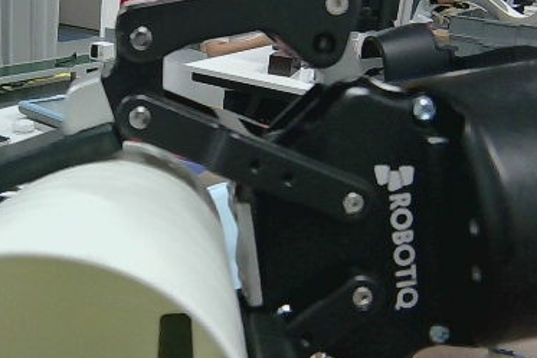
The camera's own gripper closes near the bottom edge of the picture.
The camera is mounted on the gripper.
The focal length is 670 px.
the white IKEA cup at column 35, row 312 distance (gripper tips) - 0.052 metres.
